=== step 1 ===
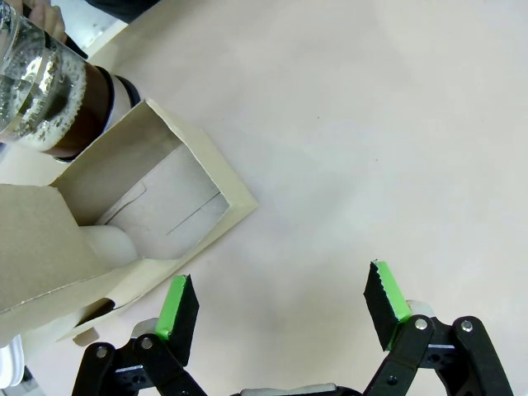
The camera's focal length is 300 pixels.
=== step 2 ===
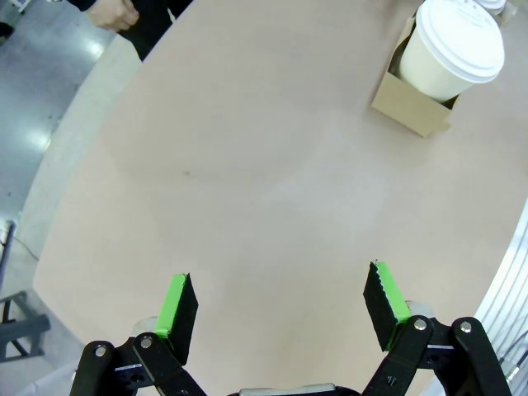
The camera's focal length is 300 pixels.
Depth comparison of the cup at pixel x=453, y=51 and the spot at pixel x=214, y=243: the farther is the spot at pixel x=214, y=243.
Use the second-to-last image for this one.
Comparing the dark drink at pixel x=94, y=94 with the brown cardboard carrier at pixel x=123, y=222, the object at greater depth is the brown cardboard carrier.
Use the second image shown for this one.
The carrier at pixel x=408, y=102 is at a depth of 30 cm.
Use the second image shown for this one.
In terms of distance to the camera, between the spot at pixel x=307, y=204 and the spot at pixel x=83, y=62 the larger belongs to the spot at pixel x=83, y=62.
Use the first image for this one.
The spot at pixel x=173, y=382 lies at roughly 7 cm from the camera.
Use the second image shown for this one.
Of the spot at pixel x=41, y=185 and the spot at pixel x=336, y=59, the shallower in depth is the spot at pixel x=336, y=59.
